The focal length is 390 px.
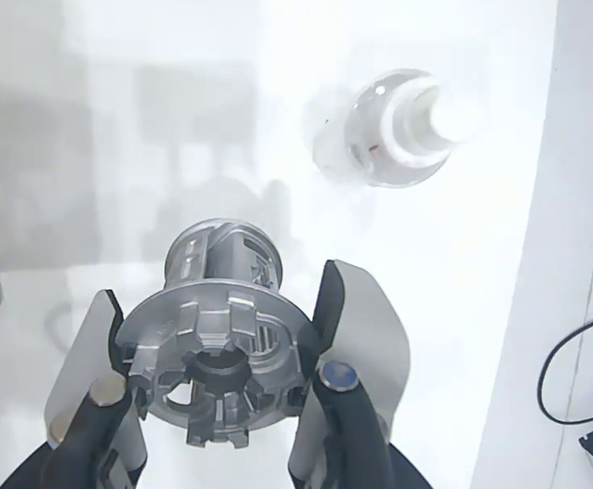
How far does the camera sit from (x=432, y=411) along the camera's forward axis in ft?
0.904

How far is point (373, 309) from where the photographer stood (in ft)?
0.330

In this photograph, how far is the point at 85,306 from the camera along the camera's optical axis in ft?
0.821

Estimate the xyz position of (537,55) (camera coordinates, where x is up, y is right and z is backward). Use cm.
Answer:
(10.1, 13.1, -23.3)

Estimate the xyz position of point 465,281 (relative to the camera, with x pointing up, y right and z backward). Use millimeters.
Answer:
(-27, 104, -257)

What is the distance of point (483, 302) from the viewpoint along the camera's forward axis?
0.855ft

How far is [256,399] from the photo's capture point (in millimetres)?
103

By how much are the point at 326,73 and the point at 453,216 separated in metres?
0.112

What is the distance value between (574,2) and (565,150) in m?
0.265

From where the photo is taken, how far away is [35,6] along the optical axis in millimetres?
211

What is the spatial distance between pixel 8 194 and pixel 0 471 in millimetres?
232

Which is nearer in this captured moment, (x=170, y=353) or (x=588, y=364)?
(x=170, y=353)

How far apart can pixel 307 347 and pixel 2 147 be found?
0.244 metres

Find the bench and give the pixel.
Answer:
(181, 10)

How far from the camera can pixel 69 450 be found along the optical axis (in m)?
0.065

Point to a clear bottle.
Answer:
[394,131]

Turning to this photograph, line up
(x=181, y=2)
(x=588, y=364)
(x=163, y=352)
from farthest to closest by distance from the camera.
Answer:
(x=588, y=364) > (x=181, y=2) > (x=163, y=352)

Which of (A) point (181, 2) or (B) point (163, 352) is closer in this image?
(B) point (163, 352)

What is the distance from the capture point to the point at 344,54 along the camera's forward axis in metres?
0.227
